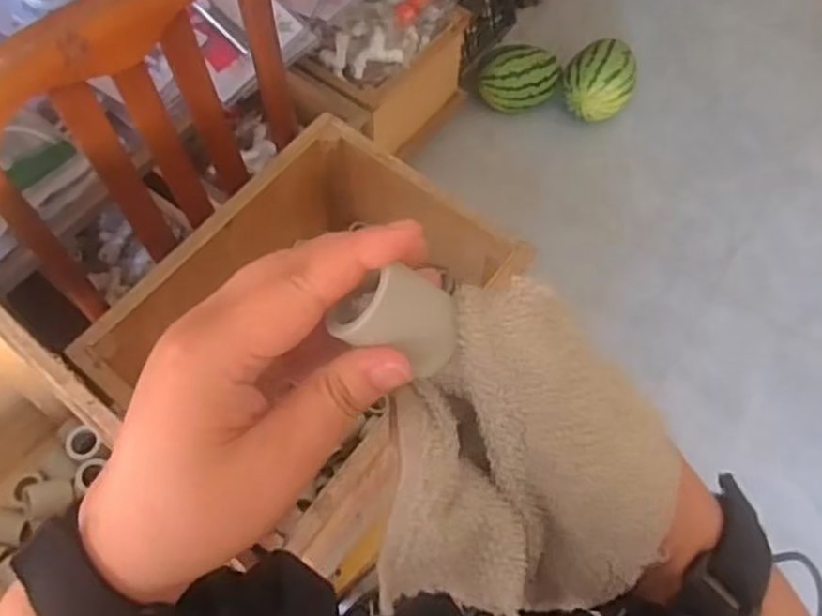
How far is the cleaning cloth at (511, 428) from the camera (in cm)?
25.3
